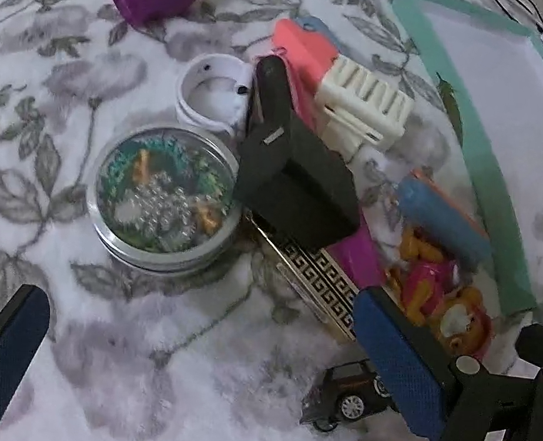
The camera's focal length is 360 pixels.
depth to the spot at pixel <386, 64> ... 0.254m
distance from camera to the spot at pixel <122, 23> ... 0.211m
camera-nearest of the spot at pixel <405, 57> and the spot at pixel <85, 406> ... the spot at pixel <85, 406>
